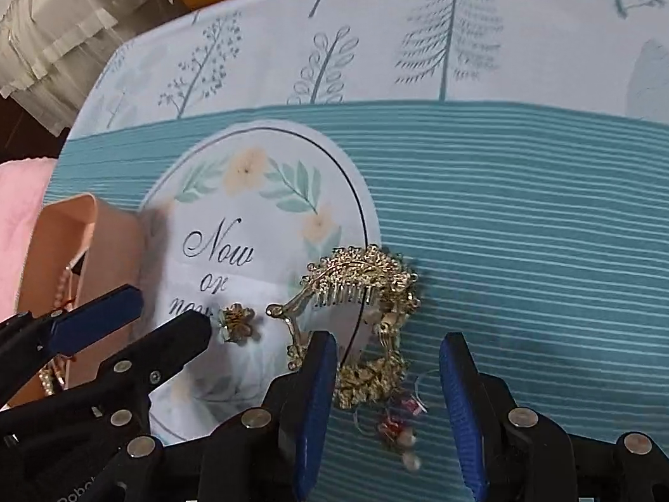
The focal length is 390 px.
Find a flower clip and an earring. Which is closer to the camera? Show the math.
Flower clip: pixel (238, 322), depth ≈ 18.9 cm
Earring: pixel (399, 427), depth ≈ 15.2 cm
Depths: 15.2 < 18.9
Closer to the camera: earring
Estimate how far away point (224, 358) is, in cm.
19.0
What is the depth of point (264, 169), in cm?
21.9
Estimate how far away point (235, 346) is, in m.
0.190
